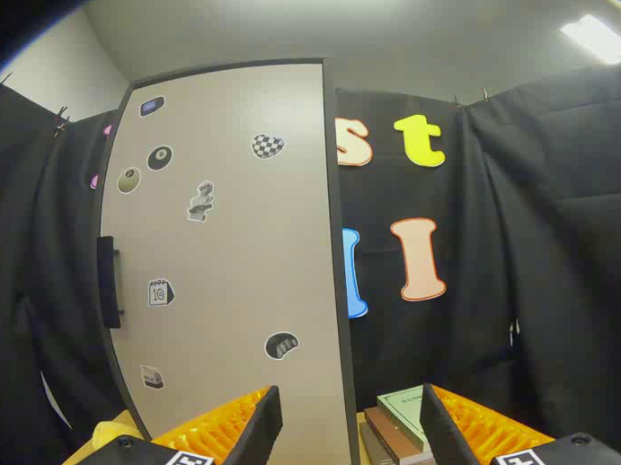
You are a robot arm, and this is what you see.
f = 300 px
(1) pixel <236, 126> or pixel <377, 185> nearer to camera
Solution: Pixel <236, 126>
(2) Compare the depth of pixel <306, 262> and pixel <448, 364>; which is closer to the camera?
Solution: Pixel <306, 262>
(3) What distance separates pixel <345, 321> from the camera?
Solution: About 37.6 cm
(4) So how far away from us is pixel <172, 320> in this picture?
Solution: About 36.9 cm
